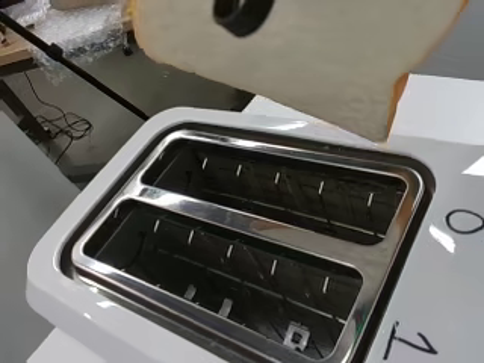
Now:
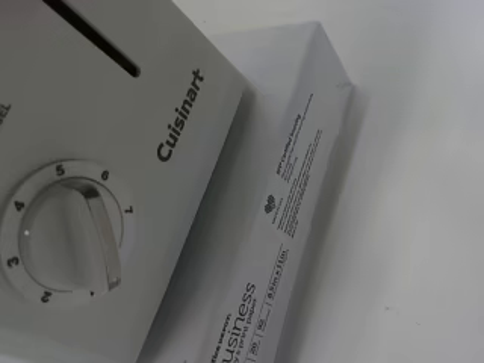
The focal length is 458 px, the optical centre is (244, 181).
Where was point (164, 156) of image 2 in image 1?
out of view
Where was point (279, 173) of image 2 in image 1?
out of view
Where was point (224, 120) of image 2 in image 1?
out of view
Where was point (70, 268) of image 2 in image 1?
out of view
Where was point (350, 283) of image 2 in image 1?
out of view
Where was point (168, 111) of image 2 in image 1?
out of view
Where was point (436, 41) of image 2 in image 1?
out of view
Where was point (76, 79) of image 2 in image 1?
out of view
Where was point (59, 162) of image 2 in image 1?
out of view
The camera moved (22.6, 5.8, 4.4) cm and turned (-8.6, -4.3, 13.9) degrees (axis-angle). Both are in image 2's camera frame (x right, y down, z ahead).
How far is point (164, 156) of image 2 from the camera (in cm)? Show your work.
In image 1: out of view, so can't triangulate
Depth by eye ≈ 18.9 cm
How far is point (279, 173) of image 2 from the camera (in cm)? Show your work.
In image 1: out of view, so can't triangulate
Depth by eye ≈ 21.3 cm
